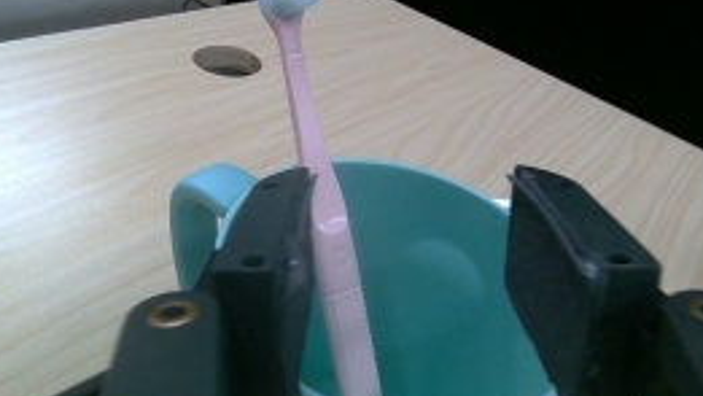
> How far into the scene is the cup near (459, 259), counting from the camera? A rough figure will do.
From the viewpoint of this photo, the cup near (459, 259) is 177 millimetres away.
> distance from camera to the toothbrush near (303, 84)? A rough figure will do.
In this image, the depth of the toothbrush near (303, 84) is roughly 141 millimetres.
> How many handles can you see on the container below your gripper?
There is one handle.
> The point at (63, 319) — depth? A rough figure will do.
The depth of the point at (63, 319) is 225 millimetres.
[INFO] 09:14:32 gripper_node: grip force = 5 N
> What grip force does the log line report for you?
The log line reports a grip force of 5 N.
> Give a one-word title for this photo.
Toothbrush
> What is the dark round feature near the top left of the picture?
A hole in the tabletop
